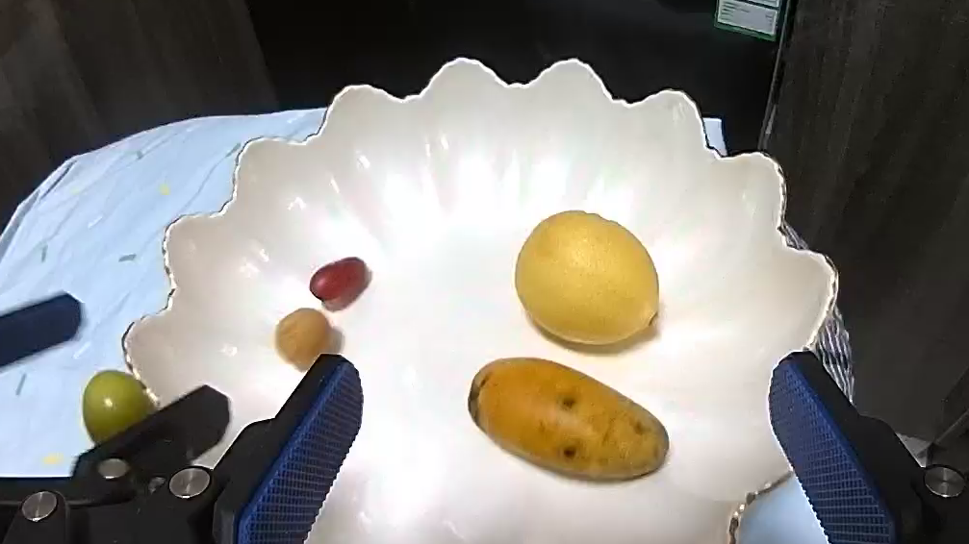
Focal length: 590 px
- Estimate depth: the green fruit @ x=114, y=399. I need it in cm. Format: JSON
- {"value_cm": 19.7}
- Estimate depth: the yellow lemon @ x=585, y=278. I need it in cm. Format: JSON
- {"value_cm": 23.3}
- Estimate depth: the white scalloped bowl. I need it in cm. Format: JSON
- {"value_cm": 19.4}
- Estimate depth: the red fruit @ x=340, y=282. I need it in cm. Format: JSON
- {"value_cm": 27.0}
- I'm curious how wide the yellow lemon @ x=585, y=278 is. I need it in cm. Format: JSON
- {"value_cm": 6.0}
